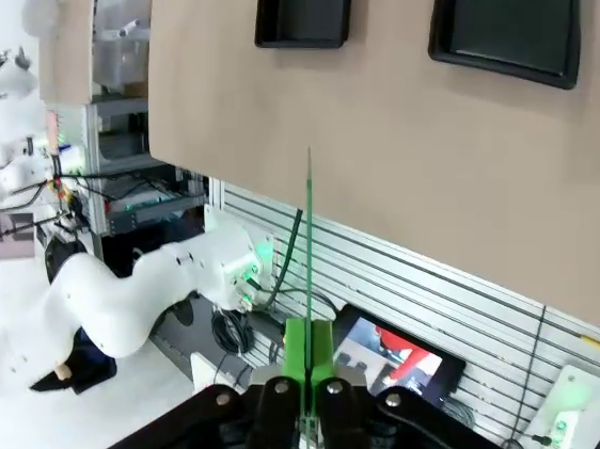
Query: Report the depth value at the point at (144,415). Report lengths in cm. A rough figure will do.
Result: 281 cm
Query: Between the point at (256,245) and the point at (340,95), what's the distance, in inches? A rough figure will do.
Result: 17 in
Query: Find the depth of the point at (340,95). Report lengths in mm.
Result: 434 mm
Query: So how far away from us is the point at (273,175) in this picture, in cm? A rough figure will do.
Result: 54 cm
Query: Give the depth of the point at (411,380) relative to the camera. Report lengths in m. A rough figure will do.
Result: 0.55 m
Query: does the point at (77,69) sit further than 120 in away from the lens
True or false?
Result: false
